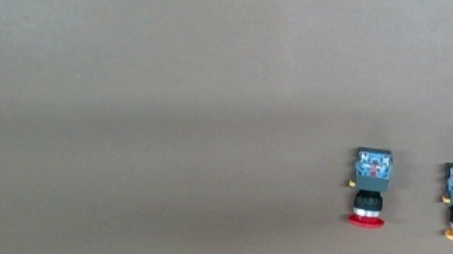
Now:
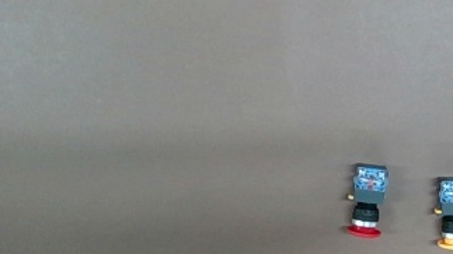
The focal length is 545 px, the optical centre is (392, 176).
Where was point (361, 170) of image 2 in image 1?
[363, 155]
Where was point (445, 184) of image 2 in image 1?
out of view
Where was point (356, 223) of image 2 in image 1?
[358, 212]
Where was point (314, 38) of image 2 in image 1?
[313, 9]
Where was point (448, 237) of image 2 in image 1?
out of view
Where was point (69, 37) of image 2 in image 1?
[42, 5]
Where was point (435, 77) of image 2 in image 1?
[445, 54]
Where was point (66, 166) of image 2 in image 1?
[43, 147]
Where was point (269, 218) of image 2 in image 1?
[264, 205]
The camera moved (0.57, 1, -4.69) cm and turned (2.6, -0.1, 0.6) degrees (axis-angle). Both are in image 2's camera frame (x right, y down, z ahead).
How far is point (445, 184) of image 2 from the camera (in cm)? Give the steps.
Match in image 1: out of view, so can't triangulate
Depth by eye ≈ 58.5 cm
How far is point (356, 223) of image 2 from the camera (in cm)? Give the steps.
Match in image 1: (358, 212)
Lens distortion: small
With the camera's turn undone = (358, 212) rotated by (-2.6, 0.1, -0.6) degrees = (359, 237)
Shift in y = 237 − 223 = 14 px
Pixels from centre = 237 − 176 = 61 px
Depth = (focal length × move down − pixels from centre × move ahead) / shift = (545 × 1 − 61 × (-4.69)) / 14 = (545 − (-286.09)) / 14 = 831.09 / 14 = 59.4 cm
